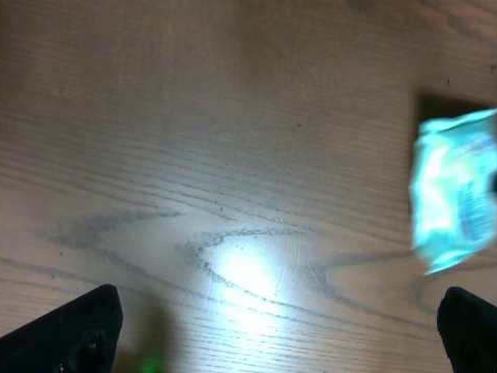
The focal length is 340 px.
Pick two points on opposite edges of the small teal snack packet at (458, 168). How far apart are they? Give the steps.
Physical size: about 12.9 cm
Edge pixels: (456, 118), (463, 259)
Size in the image = sqrt((463 - 456)^2 + (259 - 118)^2) = 141 px
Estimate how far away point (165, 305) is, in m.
0.303
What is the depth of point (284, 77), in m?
0.259
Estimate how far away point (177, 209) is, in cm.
28.0
